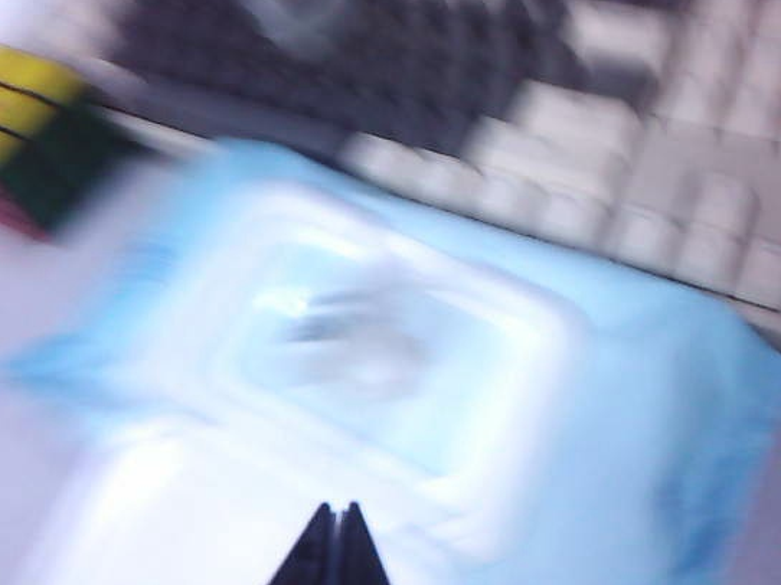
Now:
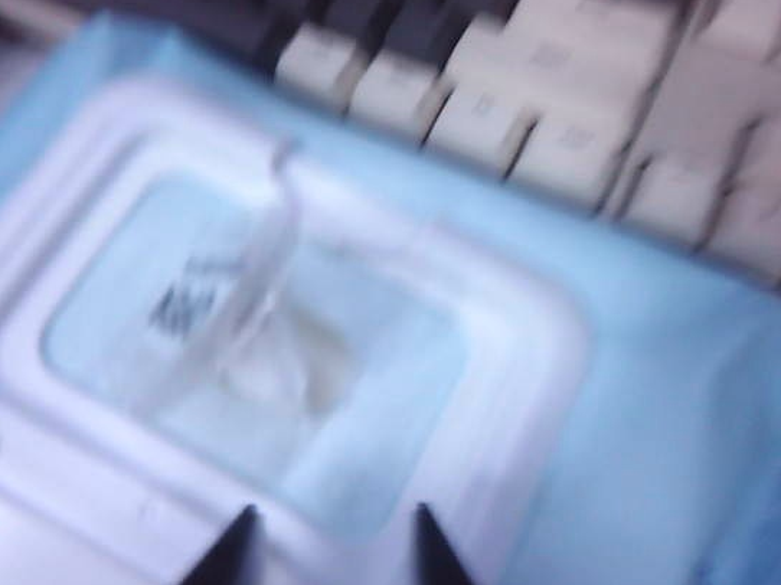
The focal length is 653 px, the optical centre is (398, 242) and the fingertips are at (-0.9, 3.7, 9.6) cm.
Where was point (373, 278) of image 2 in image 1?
[439, 302]
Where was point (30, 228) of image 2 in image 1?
[199, 288]
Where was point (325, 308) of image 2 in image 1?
[404, 328]
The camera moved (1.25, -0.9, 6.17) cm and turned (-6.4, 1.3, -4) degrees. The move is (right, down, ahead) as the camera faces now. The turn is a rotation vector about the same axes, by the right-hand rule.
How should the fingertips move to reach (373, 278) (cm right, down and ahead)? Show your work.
Same point in image 1: (439, 302)
Lens distortion: small
With the camera's turn undone = (439, 302) rotated by (6.4, -1.3, 4) degrees = (422, 231)
Parallax in x = 422 - 373 = 49 px
Pixels from centre = 422 - 398 = 24 px
Depth = (focal length · move right - pixels from centre · move ahead) / parallax = (653 · 1.25 - 24 · 6.17) / 49 = (816.25 - 148.08) / 49 = 668.17 / 49 = 13.6 cm
Right of the camera = (x - centre x) · depth / focal length = (373 - 398) · 13.6 / 653 = -0.5 cm
Down from the camera = (y - centre y) · depth / focal length = (278 - 242) · 13.6 / 653 = 0.7 cm
Offset = (right, down, depth) - fingertips = (-0.5, 0.7, 13.6) - (-0.9, 3.7, 9.6) = (0.4, -3.0, 4.0) cm
Is that point where the fingertips would close? no
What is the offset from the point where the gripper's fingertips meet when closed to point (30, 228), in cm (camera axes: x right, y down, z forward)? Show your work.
Same point in image 1: (199, 288)
Lens distortion: small
With the camera's turn undone = (199, 288) rotated by (6.4, -1.3, 4) degrees = (183, 200)
Parallax in x = 183 - 30 = 153 px
Pixels from centre = 183 - 398 = -215 px
Depth = (focal length · move right - pixels from centre · move ahead) / parallax = (653 · 1.25 - (-215) · 6.17) / 153 = (816.25 - (-1326.55)) / 153 = 2142.8 / 153 = 14.0 cm
Right of the camera = (x - centre x) · depth / focal length = (30 - 398) · 14.0 / 653 = -7.9 cm
Down from the camera = (y - centre y) · depth / focal length = (228 - 242) · 14.0 / 653 = -0.3 cm
Offset = (right, down, depth) - fingertips = (-7.9, -0.3, 14.0) - (-0.9, 3.7, 9.6) = (-7.0, -4.0, 4.4) cm
Is that point where the fingertips would close? no
